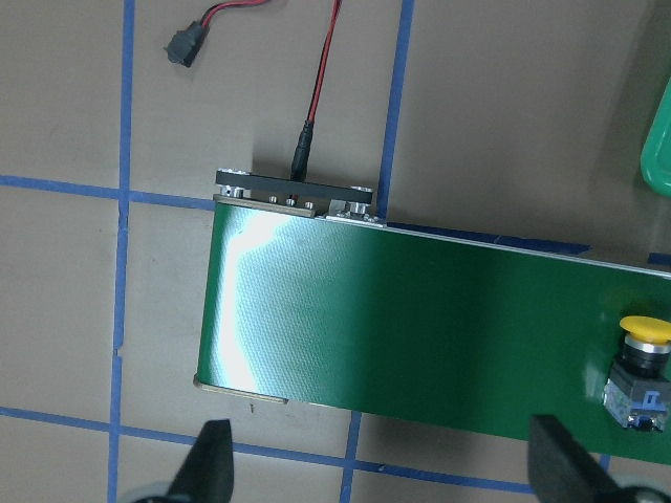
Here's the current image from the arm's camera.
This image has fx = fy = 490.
When point column 102, row 200 and point column 286, row 216 are compared by distance to the camera, the closer is point column 286, row 216.
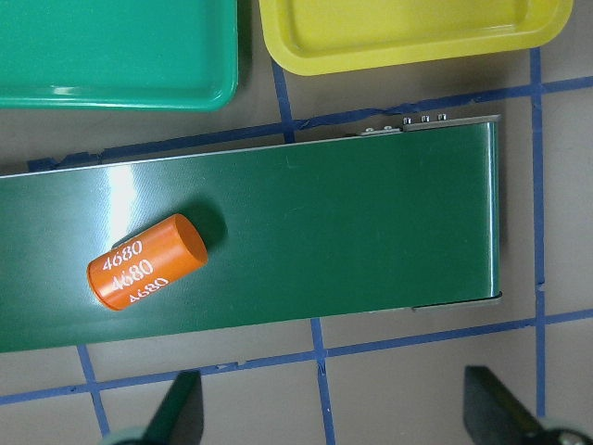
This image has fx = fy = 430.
When point column 571, row 324 and point column 94, row 56 are compared by distance to the camera, the closer is point column 94, row 56.
